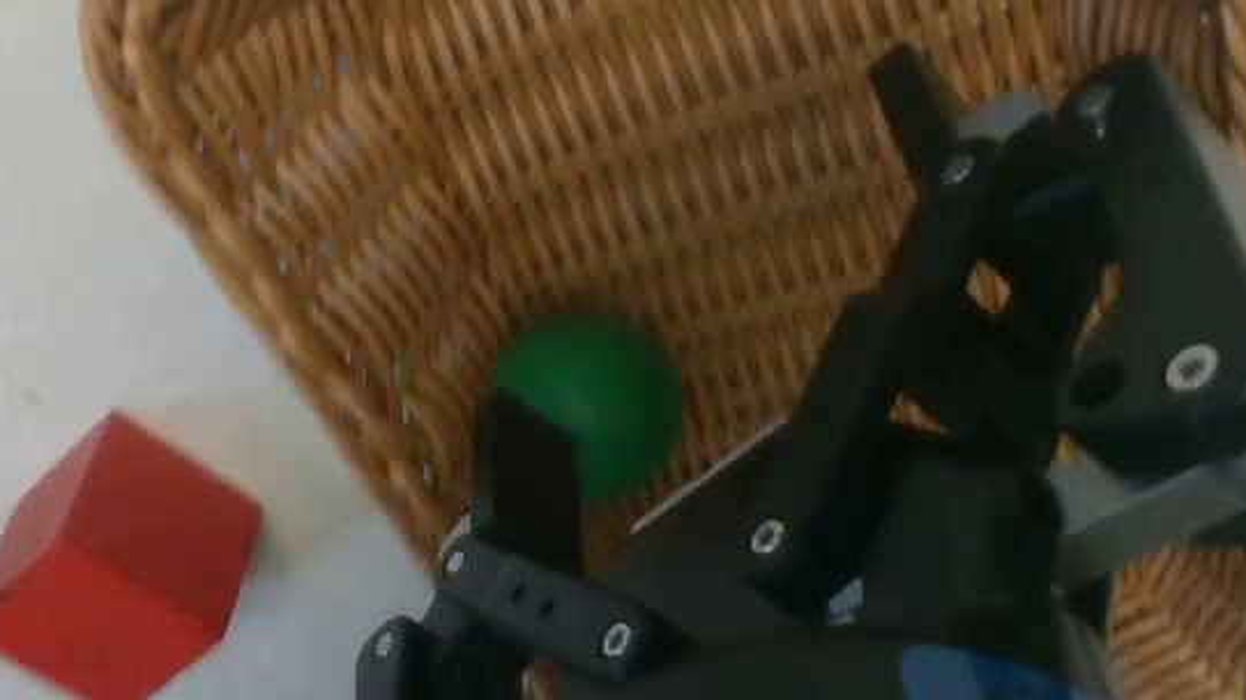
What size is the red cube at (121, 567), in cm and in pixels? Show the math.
True size ≈ 6.8 cm
Opposite edges: (59, 688), (181, 453)
Apparent size = √((181 − 59)² + (688 − 453)²) = 265 px
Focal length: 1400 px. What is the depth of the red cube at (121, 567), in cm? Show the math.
Depth = focal length × true size ÷ apparent size = 1400 × 6.8 ÷ 265 = 35.9 cm
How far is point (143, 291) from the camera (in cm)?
34.2
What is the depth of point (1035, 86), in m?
0.284
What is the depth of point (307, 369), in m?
0.278
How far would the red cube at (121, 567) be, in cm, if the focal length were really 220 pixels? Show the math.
Depth = focal length × true size ÷ apparent size = 220 × 6.8 ÷ 265 = 5.6 cm
